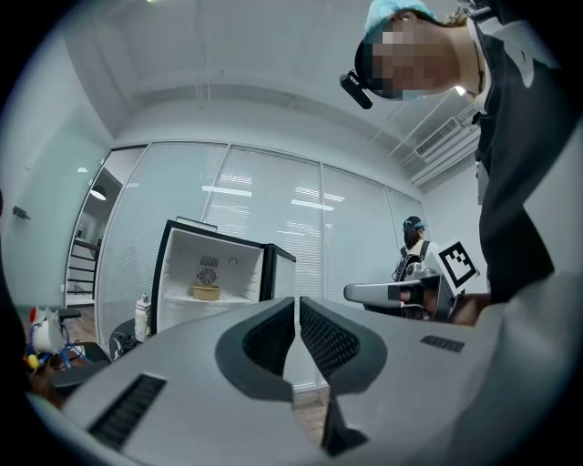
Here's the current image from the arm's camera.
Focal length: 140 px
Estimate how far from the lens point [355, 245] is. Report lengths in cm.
136.0
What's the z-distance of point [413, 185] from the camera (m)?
2.158
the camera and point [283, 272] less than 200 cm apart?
Yes.
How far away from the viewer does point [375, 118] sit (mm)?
1688
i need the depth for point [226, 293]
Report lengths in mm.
640
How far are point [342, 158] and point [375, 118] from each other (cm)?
110.2
